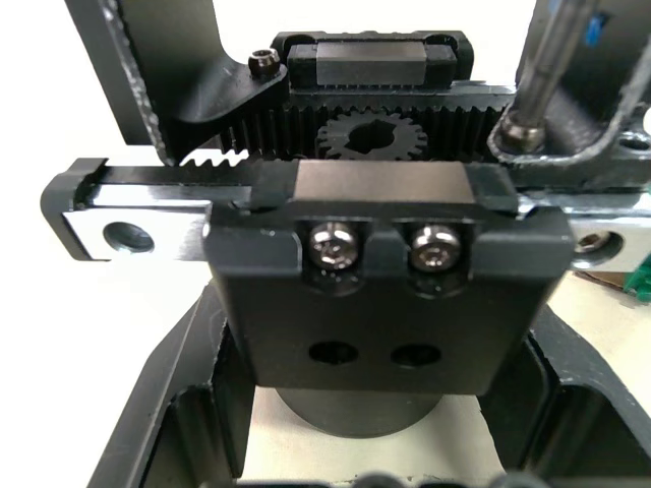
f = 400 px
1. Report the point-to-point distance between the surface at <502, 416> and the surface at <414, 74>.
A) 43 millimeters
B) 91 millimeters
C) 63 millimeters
C
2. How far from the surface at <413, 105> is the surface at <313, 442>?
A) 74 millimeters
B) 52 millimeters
A
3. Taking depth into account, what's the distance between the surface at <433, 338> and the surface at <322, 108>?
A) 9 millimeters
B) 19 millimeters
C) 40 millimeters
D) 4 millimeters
C
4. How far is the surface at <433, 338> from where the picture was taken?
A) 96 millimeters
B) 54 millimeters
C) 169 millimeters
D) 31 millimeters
B
